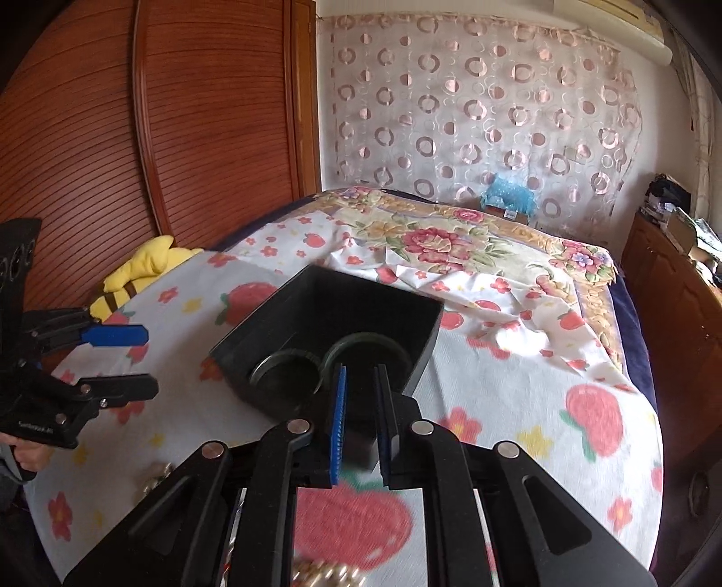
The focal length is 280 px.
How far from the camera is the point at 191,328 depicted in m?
0.271

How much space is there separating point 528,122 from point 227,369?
199.6 centimetres

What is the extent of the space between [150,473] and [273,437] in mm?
183

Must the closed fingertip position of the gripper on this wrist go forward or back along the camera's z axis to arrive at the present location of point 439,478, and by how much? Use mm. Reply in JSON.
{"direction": "back", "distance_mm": 74}

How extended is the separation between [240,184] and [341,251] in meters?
0.539

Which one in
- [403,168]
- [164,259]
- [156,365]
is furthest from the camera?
[403,168]

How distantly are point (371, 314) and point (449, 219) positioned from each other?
1.050 metres

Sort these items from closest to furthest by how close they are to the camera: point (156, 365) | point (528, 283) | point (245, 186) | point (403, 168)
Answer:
point (156, 365) < point (528, 283) < point (245, 186) < point (403, 168)

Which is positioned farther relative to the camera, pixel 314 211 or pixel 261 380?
pixel 314 211

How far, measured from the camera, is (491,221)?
1122mm

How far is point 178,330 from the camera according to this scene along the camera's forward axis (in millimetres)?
269

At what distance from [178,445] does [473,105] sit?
2.041 meters

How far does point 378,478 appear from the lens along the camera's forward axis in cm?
15.7

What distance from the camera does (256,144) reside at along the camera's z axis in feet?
3.122

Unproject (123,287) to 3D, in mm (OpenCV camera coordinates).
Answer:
(-559, -40, 480)

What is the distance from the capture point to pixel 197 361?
0.772ft

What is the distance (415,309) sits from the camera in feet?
0.708

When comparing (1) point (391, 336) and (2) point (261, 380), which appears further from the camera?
(1) point (391, 336)

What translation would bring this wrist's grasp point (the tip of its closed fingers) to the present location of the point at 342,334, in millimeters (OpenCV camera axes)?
(-17, -8, 128)

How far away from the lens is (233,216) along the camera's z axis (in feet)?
3.243

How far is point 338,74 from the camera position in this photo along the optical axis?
62.05 inches

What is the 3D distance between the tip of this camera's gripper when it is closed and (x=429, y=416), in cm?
9.4

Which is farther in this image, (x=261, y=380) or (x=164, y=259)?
(x=164, y=259)

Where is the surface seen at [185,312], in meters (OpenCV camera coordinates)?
(-0.214, 0.010, 0.293)

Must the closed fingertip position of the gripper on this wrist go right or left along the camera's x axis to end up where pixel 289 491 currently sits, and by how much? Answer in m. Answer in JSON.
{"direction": "left", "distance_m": 0.018}

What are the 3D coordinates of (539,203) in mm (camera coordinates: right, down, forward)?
(1216, -683, 1514)

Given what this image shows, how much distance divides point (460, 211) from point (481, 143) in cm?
78.3
